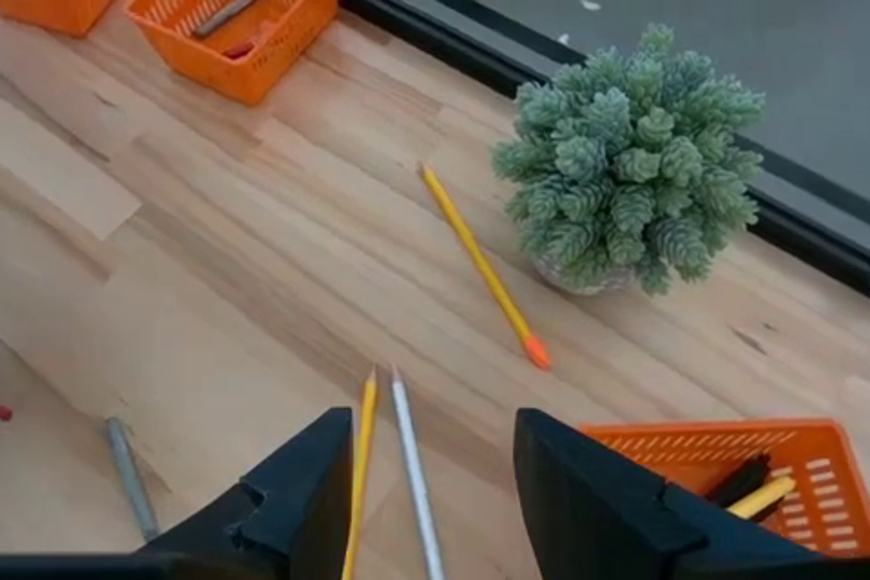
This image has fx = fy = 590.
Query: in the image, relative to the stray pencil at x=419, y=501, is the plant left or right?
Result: right
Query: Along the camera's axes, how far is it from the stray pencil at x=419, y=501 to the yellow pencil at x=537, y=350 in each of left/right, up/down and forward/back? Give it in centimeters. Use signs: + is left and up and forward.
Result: -7.9, 8.7, 3.7
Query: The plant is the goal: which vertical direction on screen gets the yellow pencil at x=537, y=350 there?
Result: up
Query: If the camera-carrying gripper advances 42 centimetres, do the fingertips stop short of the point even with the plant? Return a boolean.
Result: false
